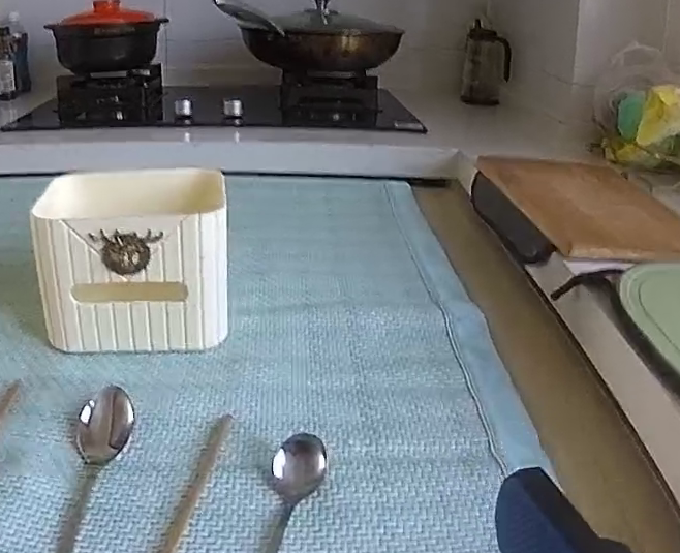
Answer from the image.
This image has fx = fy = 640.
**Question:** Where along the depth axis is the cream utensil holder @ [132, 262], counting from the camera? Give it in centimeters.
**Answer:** Somewhere near 48.1 centimeters.

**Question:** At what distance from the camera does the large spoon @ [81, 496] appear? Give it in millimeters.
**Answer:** The large spoon @ [81, 496] sits about 364 millimeters away.

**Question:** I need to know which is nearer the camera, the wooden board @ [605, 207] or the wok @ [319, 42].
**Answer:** the wooden board

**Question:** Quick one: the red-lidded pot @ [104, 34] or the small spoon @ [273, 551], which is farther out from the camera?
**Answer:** the red-lidded pot

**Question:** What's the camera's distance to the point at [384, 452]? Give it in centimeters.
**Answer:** I'd estimate 43.5 centimeters.

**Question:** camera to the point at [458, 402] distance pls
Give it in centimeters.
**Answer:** 49.4 centimeters or so.

